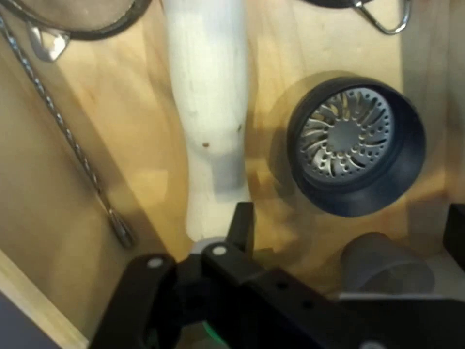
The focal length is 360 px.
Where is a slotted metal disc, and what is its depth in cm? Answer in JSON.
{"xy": [347, 134], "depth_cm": 23.4}
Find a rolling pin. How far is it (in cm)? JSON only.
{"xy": [207, 39], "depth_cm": 15.6}
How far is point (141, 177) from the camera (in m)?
0.225
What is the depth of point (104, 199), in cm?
22.3
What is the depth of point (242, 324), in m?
0.099
